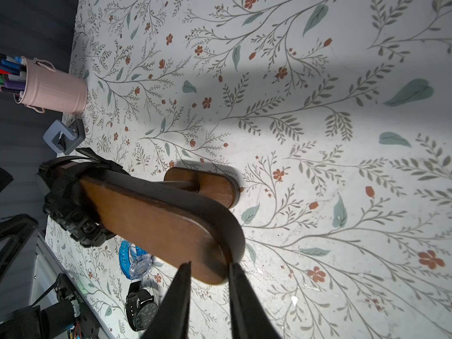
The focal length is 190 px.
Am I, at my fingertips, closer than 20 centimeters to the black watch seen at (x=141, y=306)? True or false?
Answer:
False.
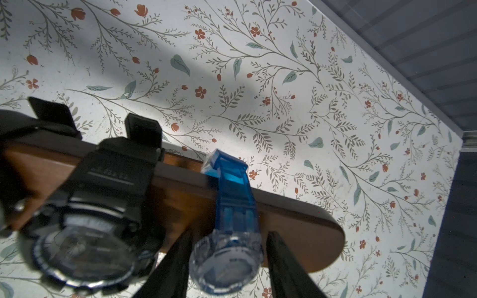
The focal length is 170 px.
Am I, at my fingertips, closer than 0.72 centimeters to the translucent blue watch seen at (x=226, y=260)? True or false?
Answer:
False.
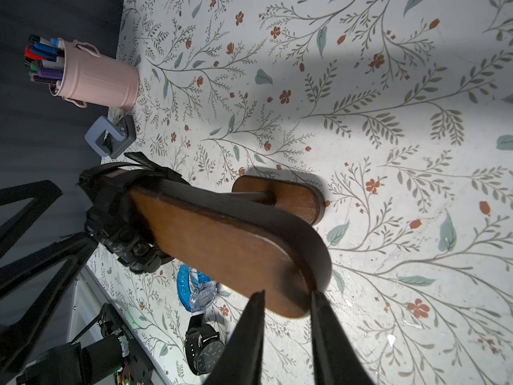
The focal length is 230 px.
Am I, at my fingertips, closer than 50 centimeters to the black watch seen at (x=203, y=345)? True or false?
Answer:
True.
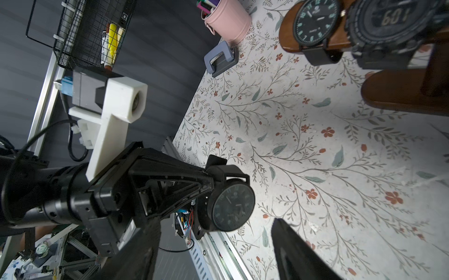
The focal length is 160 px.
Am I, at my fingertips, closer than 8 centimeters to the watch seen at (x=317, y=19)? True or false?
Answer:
False.
